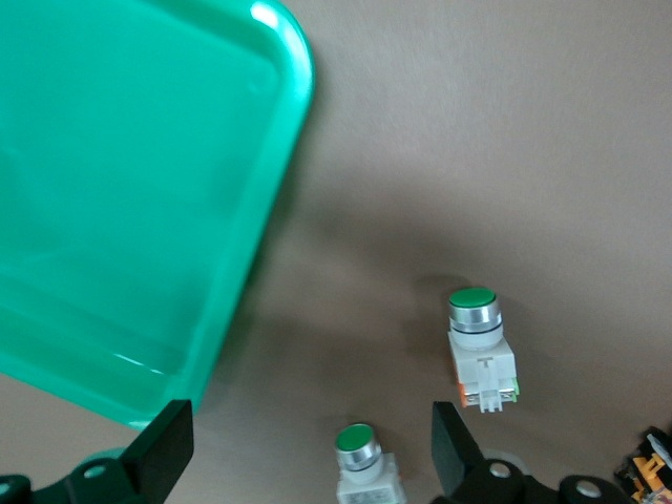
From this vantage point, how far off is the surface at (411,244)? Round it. 24 centimeters.
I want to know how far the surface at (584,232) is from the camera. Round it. 22 centimeters.
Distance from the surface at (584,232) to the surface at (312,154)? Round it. 16 centimeters.
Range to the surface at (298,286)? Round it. 25 centimeters.
